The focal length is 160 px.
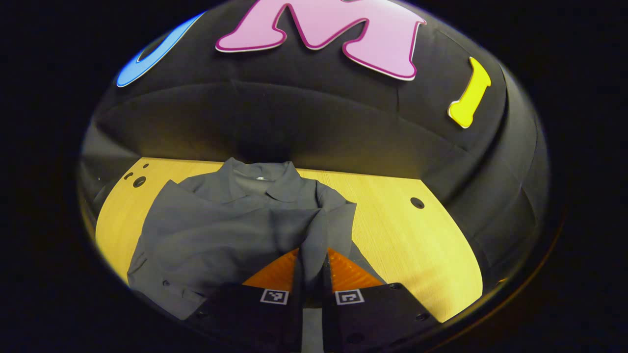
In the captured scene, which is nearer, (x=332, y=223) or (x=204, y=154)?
(x=332, y=223)

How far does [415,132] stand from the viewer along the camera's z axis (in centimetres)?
32.1

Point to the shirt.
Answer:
[221, 231]

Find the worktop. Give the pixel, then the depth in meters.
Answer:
(407, 240), 0.284 meters

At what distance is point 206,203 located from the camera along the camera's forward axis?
24.8cm

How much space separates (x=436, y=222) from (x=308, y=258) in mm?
428

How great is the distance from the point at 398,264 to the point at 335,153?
0.32m

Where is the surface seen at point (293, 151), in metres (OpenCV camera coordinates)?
(-0.049, -0.078, 0.371)

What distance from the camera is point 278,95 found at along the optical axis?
0.787ft

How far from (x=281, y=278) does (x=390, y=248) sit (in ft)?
0.88

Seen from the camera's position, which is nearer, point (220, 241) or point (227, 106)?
point (220, 241)

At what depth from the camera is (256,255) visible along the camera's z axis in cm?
18.8

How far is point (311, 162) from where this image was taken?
1.344 feet

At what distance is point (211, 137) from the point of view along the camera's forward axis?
296mm

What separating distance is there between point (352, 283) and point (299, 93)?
0.994 ft

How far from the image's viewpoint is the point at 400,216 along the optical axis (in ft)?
1.14

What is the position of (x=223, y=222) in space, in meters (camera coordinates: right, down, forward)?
(-0.147, 0.078, 0.220)

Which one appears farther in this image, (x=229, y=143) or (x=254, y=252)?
(x=229, y=143)

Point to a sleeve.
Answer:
(314, 235)

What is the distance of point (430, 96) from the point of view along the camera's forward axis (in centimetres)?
22.7
